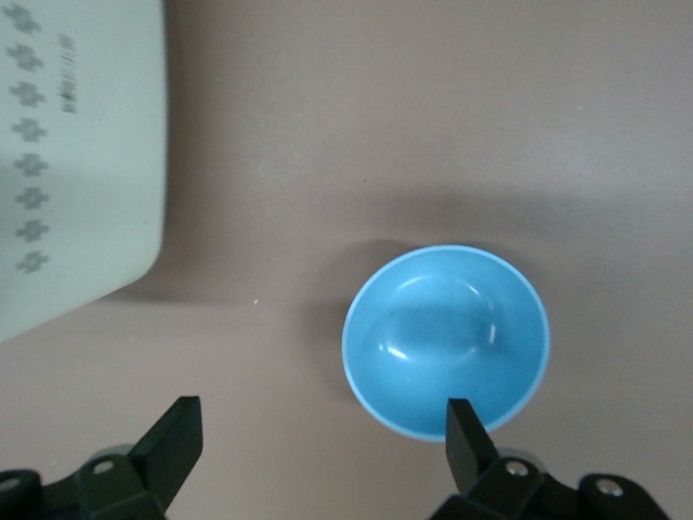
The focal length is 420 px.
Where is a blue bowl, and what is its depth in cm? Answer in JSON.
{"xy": [448, 322], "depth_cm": 31.8}
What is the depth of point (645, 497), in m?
0.10
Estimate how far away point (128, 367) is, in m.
0.34
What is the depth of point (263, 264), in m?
0.32
